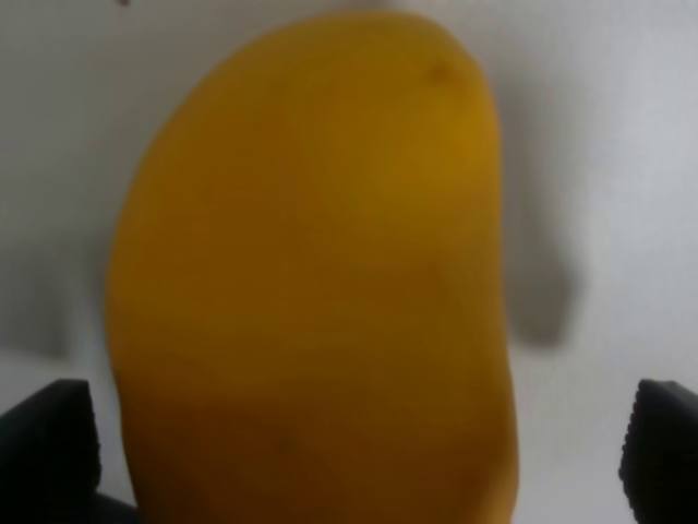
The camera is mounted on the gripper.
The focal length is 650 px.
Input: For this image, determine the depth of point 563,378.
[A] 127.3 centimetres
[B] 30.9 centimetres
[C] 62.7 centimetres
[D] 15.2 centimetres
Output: D
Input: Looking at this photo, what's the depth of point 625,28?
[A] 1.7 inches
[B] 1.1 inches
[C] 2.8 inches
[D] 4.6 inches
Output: D
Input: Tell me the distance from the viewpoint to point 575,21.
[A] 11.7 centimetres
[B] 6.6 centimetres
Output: A
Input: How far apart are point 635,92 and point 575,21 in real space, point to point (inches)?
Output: 0.7 inches.
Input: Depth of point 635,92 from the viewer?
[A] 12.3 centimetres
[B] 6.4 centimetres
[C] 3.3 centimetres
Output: A
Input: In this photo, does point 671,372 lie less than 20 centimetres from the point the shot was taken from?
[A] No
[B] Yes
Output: B
